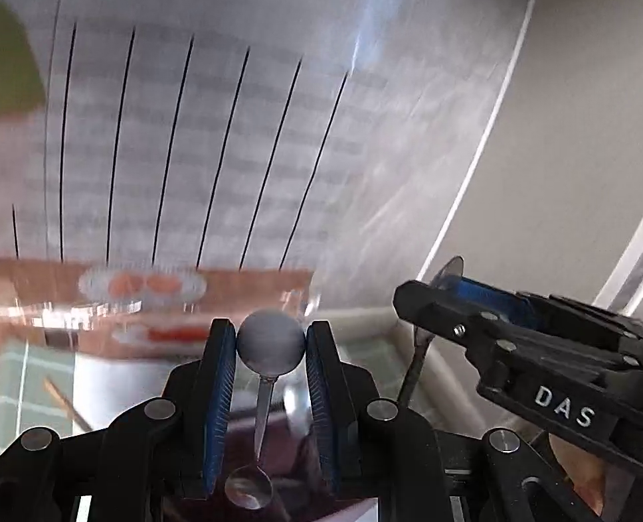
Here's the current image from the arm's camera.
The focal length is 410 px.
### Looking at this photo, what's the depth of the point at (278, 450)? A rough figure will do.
Roughly 269 mm.

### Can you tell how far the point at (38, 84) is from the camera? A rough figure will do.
Roughly 205 mm.

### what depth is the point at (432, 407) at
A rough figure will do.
Roughly 429 mm.

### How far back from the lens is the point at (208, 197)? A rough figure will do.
Roughly 315 mm.

